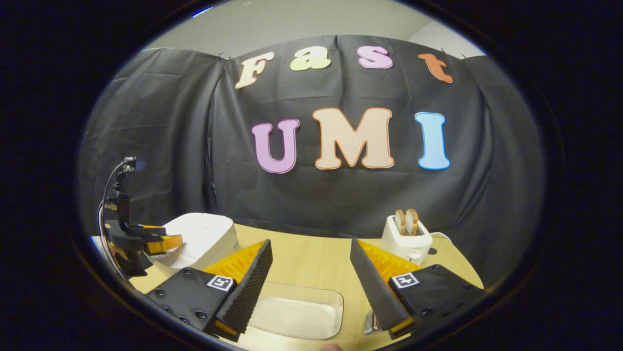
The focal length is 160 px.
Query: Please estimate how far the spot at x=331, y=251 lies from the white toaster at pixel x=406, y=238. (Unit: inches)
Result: 12.3 inches
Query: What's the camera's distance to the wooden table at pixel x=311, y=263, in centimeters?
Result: 49.0 centimeters
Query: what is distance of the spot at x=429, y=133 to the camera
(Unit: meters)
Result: 0.561 meters
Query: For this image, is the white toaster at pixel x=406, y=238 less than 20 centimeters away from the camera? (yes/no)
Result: no
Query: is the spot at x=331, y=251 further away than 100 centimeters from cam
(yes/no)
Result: no
